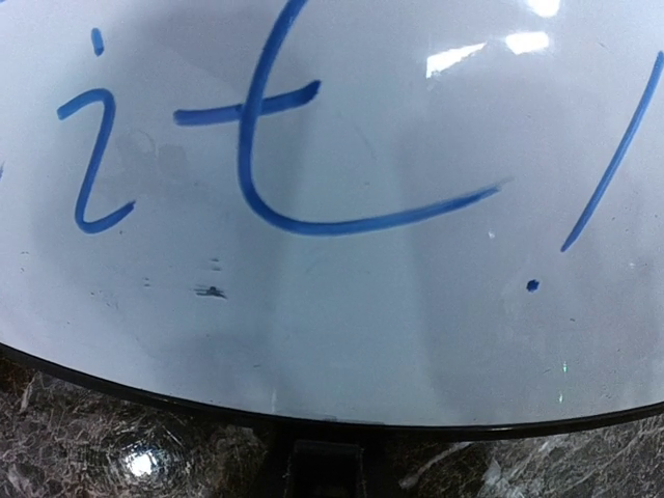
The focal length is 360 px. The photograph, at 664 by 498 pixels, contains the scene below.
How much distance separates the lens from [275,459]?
7.0 centimetres

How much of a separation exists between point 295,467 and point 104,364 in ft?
0.173

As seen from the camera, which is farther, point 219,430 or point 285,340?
point 219,430

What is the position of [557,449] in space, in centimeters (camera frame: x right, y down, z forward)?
(8.1, 6.9, 9.1)

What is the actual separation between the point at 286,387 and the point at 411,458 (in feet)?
0.167

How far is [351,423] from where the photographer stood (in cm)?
7.7

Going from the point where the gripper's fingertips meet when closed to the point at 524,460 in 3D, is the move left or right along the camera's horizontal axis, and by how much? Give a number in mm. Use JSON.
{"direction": "right", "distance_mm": 66}

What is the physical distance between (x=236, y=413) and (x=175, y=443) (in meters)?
0.038

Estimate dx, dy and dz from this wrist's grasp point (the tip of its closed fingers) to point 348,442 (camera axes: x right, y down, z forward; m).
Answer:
(0.006, -0.006, -0.017)

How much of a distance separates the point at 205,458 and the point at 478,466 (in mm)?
86

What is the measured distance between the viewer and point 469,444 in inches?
3.68

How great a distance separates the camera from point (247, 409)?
77mm

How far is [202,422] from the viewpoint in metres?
0.098

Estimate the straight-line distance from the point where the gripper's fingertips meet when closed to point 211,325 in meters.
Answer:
0.048

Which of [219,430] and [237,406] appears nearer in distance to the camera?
[237,406]

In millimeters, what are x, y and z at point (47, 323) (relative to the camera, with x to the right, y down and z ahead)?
(-74, 20, 74)

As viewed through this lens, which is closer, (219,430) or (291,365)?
(291,365)

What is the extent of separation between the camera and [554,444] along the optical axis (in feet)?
0.299

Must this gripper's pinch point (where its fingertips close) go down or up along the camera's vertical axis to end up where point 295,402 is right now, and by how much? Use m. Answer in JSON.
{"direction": "up", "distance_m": 0.017}

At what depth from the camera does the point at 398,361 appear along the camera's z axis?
0.073 meters

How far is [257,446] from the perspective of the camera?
0.095 metres

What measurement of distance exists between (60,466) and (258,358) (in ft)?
0.334

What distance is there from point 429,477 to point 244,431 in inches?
2.32

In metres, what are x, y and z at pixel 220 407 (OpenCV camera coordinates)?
(-0.024, 0.037, 0.077)

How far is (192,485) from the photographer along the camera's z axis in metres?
0.091
